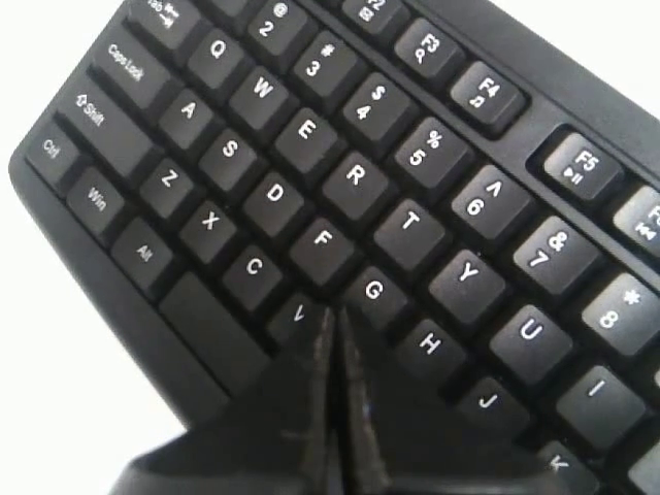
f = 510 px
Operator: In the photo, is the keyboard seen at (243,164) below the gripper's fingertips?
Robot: No.
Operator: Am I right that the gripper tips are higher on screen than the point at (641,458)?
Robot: Yes.
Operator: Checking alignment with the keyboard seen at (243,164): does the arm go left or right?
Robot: Looks like left.
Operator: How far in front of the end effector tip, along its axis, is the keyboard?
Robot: 4.3 centimeters along the approach axis.
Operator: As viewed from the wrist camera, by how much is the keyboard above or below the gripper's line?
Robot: Jog 3.9 centimeters up.
